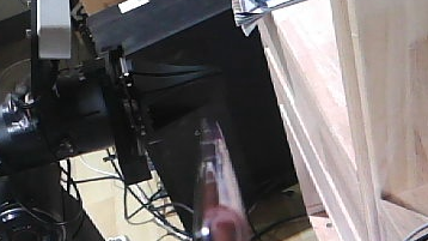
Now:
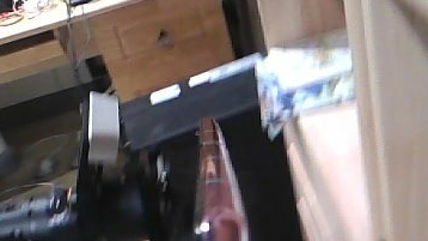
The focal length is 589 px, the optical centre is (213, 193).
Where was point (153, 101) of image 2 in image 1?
[122, 10]
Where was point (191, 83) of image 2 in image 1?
out of view
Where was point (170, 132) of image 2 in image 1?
[141, 43]
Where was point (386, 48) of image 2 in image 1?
out of view
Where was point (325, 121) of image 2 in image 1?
[300, 13]
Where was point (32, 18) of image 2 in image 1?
out of view
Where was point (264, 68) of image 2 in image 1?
out of view
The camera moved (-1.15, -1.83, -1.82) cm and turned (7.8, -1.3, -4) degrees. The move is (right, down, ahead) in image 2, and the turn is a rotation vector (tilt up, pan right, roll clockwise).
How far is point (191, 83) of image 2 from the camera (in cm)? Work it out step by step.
Match in image 1: out of view, so can't triangulate
Depth by eye ≈ 149.7 cm
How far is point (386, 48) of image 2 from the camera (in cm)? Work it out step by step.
Match in image 1: out of view, so can't triangulate
Depth by eye ≈ 39.8 cm
